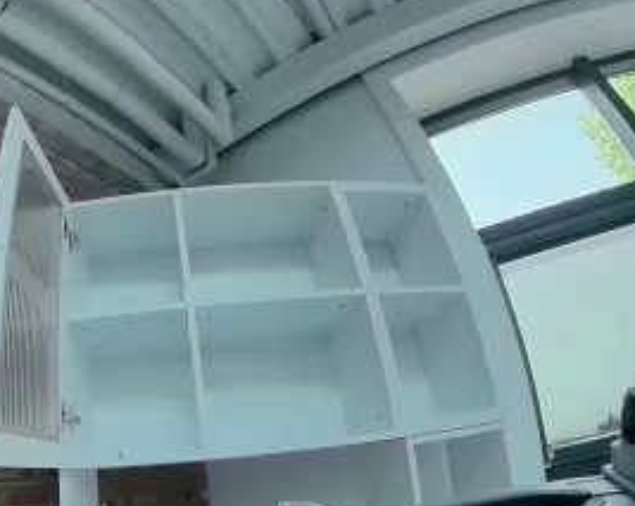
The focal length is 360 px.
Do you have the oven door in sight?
nope
